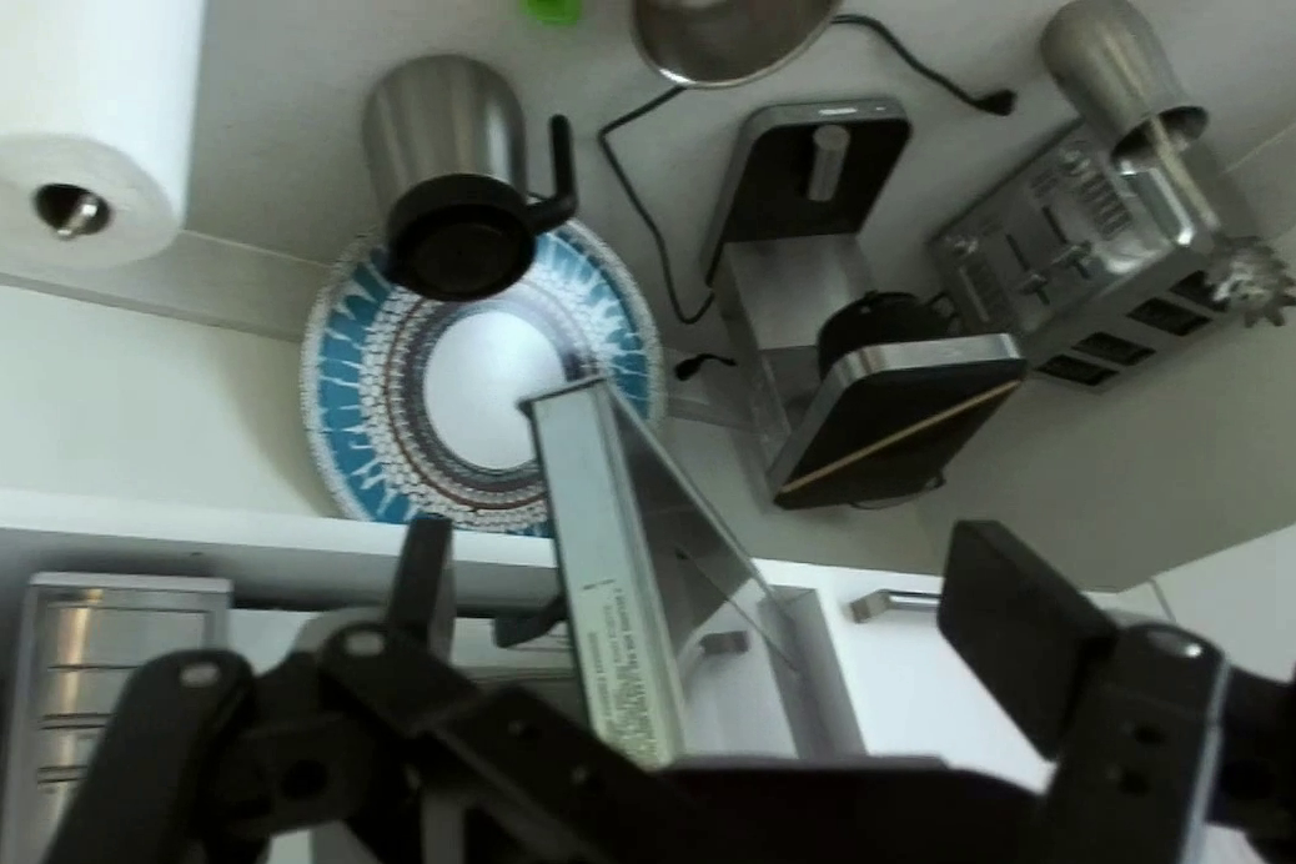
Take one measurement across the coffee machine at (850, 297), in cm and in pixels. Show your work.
Real span ≈ 41.7 cm
Edges: (784, 105), (919, 492)
Span in the image = √((919 − 784)² + (492 − 105)²) = 410 px
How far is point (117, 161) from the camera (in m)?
0.501
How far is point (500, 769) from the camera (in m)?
0.086
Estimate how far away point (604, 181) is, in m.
0.965
